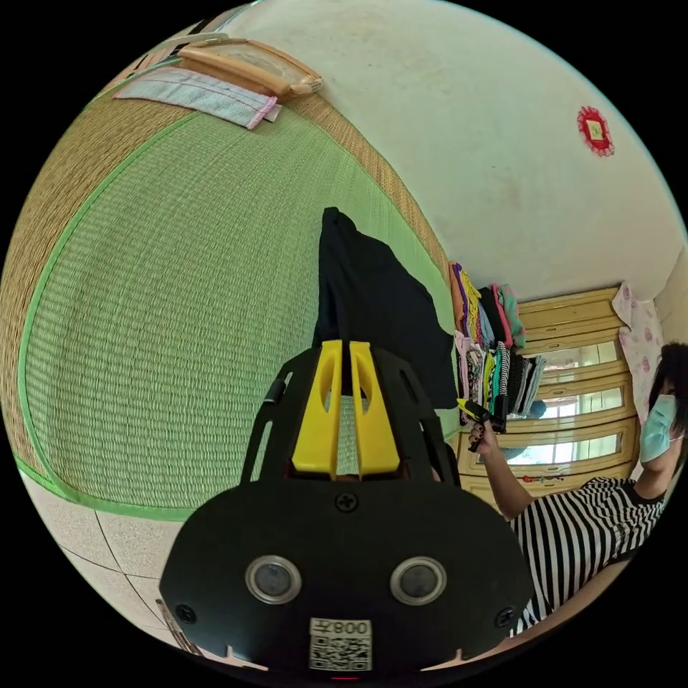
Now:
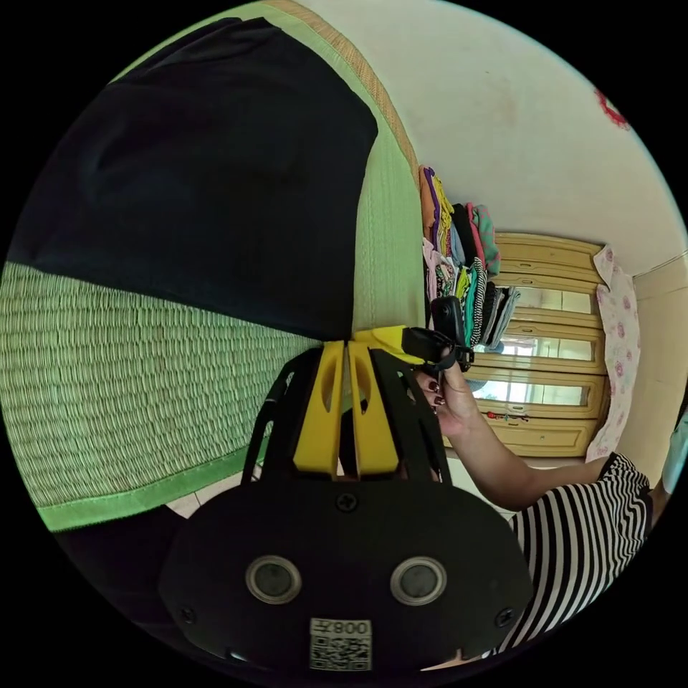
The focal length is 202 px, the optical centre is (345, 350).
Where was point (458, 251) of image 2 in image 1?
[487, 330]
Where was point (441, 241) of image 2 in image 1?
[471, 328]
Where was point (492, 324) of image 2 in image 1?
[522, 393]
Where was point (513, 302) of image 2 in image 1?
[540, 369]
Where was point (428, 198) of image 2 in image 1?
[458, 294]
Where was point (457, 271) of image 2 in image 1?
[484, 356]
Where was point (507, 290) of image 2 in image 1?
[534, 360]
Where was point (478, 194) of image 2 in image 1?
[501, 275]
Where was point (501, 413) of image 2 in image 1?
[537, 476]
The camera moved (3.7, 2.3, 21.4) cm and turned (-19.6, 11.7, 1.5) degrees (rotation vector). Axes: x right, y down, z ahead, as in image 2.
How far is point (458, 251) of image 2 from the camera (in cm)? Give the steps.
Match in image 1: (487, 330)
Lens distortion: too large to triangulate
Estimated depth ≈ 99.6 cm
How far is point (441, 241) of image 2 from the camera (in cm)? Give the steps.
Match in image 1: (471, 328)
Lens distortion: too large to triangulate
Estimated depth ≈ 78.2 cm
